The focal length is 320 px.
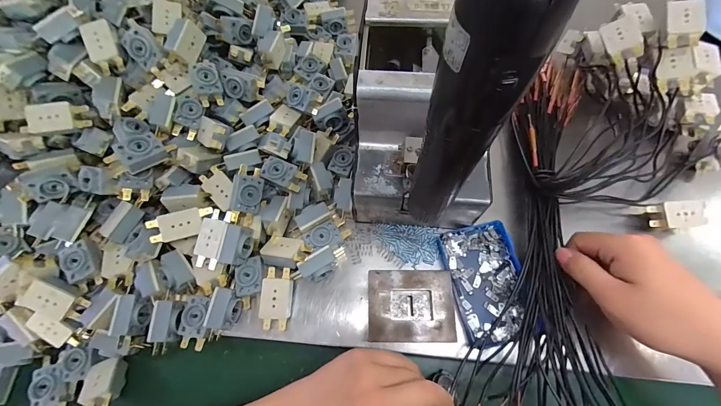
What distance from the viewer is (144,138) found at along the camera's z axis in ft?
1.000

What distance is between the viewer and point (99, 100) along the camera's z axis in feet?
1.047

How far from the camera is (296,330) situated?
31.4cm

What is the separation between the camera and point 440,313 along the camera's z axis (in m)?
0.289

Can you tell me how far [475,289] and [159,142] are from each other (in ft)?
1.144

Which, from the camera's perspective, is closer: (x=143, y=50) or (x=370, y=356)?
(x=370, y=356)

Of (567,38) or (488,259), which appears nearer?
(488,259)

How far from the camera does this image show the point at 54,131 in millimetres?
321

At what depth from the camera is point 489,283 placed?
1.044ft

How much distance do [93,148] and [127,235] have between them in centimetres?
10.1

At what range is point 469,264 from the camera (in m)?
0.327

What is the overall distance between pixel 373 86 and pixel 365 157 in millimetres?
69

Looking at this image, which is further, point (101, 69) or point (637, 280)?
point (101, 69)

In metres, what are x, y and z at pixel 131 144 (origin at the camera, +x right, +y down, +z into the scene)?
(-0.220, -0.056, 0.305)

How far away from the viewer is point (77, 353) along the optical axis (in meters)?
0.313

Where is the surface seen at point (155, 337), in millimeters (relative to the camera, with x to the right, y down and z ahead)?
(-188, 124, 291)

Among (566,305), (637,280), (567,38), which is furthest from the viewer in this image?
(567,38)

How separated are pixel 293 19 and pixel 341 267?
34.5cm

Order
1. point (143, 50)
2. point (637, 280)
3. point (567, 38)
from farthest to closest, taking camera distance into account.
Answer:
1. point (567, 38)
2. point (143, 50)
3. point (637, 280)

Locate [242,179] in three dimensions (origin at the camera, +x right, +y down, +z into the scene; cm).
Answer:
(-11.8, -2.3, 31.5)

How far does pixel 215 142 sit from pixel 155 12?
154 millimetres

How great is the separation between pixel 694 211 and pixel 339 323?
369 mm

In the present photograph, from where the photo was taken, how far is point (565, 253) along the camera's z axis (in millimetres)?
287
